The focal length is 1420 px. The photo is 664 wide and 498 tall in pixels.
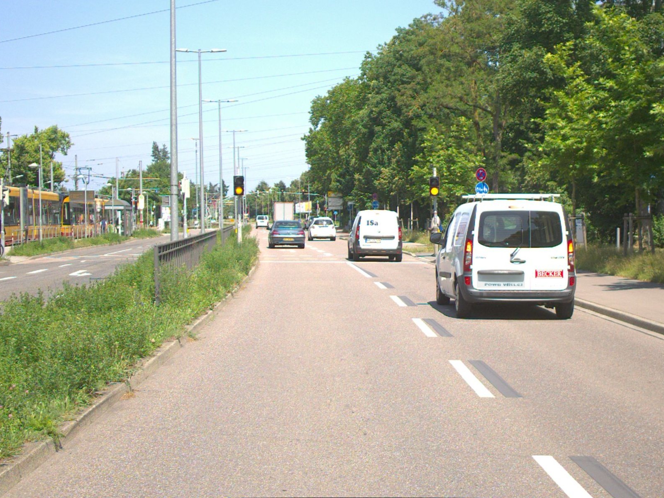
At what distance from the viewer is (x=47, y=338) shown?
12.2 m

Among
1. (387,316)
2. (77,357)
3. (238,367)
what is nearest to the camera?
(77,357)

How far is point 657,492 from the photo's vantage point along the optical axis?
802cm

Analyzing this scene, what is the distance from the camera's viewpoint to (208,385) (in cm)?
1275

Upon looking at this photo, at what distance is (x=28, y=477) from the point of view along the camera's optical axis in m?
8.04

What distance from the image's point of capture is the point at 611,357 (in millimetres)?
15650

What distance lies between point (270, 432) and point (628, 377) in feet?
16.0

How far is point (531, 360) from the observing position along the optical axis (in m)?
15.2

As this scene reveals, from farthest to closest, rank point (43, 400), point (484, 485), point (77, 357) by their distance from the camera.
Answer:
1. point (77, 357)
2. point (43, 400)
3. point (484, 485)

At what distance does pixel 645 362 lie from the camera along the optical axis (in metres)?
15.2

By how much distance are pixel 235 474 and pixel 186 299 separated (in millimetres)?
11669

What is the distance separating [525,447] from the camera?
9511 mm

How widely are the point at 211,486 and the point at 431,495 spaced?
1274 millimetres

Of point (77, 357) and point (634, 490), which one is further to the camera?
point (77, 357)

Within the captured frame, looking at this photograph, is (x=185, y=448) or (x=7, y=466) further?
(x=185, y=448)

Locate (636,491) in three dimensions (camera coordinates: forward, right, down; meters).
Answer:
(7.97, 1.71, 1.36)

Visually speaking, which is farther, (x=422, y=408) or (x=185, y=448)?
(x=422, y=408)

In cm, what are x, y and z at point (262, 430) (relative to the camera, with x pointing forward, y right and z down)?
(1017, -49, 129)

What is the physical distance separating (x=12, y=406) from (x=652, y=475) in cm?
429

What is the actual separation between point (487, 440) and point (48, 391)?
126 inches

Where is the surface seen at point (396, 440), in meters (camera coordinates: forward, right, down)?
(9.79, 0.44, 1.31)

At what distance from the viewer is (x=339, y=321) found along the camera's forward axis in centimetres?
2051

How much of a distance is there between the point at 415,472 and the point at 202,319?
33.1 feet
